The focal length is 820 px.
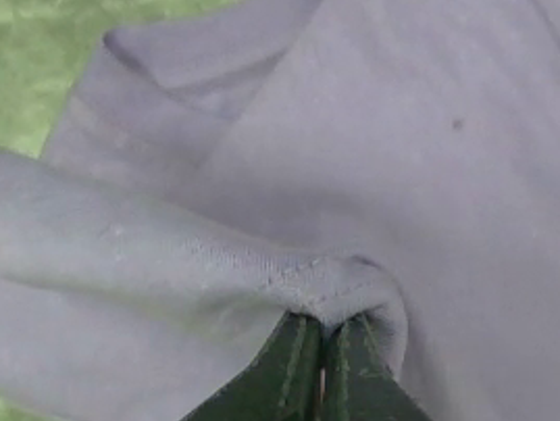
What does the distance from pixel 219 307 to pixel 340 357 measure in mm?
61

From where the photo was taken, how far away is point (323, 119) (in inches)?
11.26

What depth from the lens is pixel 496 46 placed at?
28.0cm

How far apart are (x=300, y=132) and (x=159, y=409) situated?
0.109m

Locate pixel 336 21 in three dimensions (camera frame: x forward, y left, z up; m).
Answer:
(0.283, -0.020, 0.065)

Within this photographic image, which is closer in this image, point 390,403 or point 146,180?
point 390,403

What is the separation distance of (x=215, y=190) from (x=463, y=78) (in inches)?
3.75

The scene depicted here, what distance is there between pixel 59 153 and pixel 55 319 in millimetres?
83

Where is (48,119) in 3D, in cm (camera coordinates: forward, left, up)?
(29.6, 8.0, 3.2)

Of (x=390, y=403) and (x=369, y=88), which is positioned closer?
(x=390, y=403)

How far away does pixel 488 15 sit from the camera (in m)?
0.280

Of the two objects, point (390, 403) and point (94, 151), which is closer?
point (390, 403)

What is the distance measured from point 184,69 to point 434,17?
0.292 ft

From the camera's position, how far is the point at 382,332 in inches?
6.16

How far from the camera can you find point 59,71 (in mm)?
295

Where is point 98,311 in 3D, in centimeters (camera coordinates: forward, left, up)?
(22.6, 4.8, -2.7)

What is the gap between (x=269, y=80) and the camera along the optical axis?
0.942 feet

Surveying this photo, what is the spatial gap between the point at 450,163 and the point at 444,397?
8.2 cm

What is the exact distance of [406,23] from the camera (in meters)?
0.281

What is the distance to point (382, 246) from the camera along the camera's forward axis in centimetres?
28.4

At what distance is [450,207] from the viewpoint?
0.283 meters
